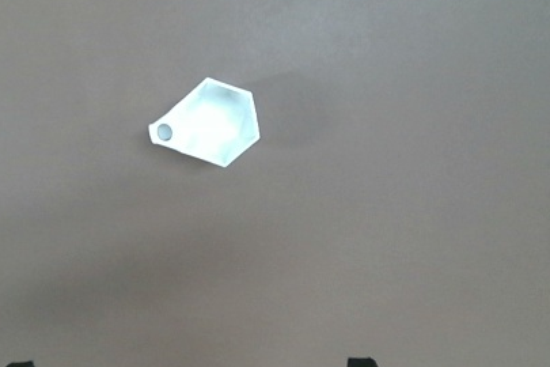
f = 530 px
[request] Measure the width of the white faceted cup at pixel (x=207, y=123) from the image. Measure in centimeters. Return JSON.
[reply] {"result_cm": 10.2}
